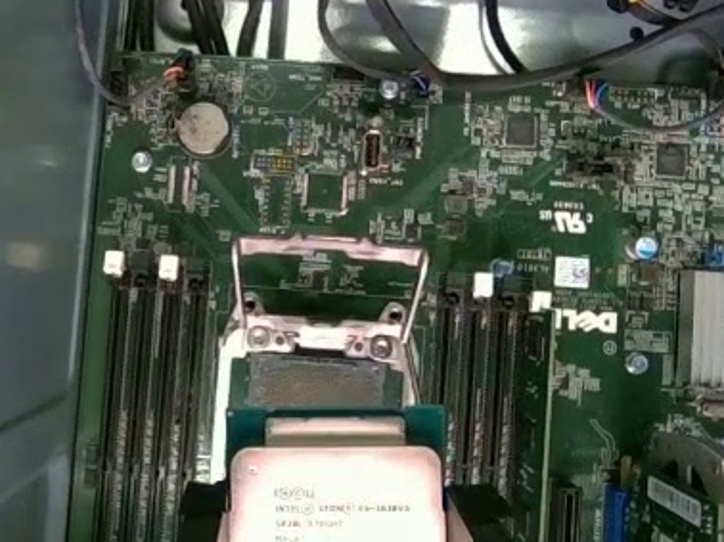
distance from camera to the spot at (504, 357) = 29.4 centimeters
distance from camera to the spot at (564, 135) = 29.9 centimeters
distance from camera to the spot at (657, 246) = 30.1 centimeters
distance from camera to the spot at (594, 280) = 30.0 centimeters
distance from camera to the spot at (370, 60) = 30.5 centimeters
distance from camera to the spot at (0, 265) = 20.8 centimeters
